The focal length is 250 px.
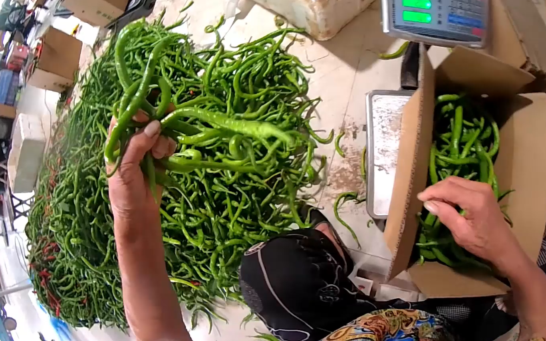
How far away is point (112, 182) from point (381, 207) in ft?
1.826

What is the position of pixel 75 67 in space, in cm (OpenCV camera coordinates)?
(-119.0, -61.1, 101.0)

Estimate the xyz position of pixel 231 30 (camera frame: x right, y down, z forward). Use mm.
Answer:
(-155, -512, 783)

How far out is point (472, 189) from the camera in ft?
0.645

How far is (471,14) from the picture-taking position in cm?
27.5

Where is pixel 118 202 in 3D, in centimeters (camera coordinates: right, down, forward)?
(-16.4, 3.3, 22.1)

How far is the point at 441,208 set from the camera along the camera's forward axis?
0.232 metres

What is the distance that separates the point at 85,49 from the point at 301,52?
4.551 feet

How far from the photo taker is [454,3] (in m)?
0.282

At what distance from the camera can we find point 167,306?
0.272 m

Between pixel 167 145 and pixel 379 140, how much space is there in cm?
49.5

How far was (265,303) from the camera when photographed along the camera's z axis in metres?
0.268

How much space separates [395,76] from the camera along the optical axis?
64.2cm

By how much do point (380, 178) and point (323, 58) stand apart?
1.338 feet

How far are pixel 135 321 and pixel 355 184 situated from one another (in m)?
0.618

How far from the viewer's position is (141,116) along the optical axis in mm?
227

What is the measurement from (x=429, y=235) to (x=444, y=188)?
181mm

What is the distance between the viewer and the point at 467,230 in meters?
0.199
